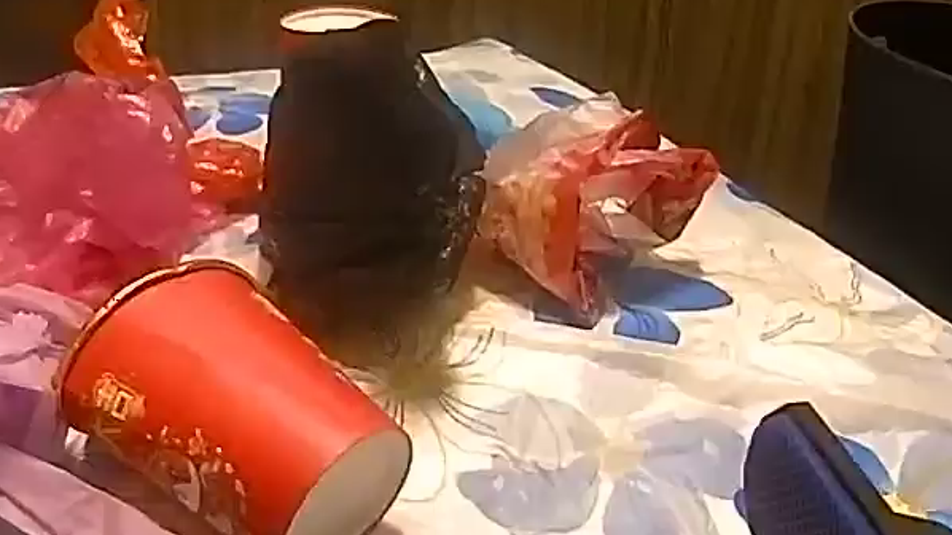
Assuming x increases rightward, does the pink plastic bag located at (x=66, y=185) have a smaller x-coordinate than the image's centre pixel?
yes

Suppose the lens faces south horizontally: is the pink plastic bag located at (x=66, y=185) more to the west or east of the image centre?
east

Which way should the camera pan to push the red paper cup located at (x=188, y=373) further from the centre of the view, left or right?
right

